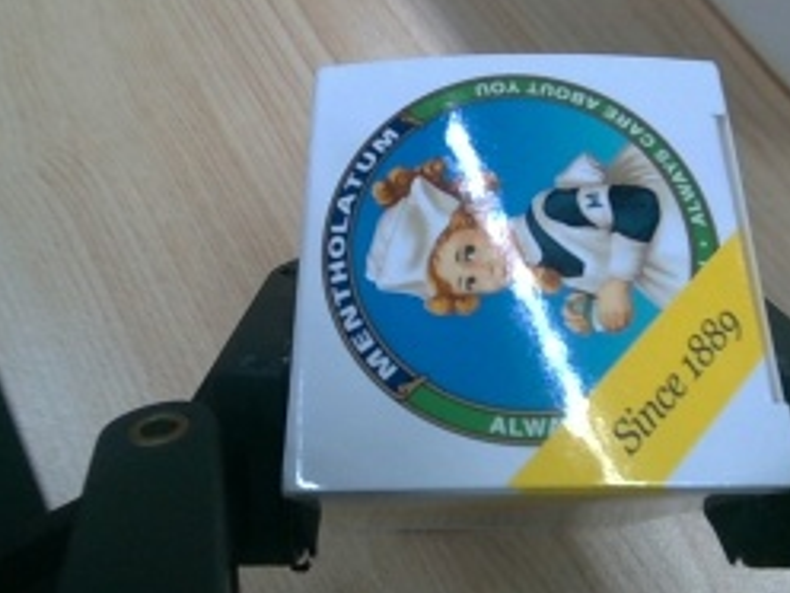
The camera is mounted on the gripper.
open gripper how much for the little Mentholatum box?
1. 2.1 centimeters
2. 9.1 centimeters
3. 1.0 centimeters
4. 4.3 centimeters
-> 4. 4.3 centimeters
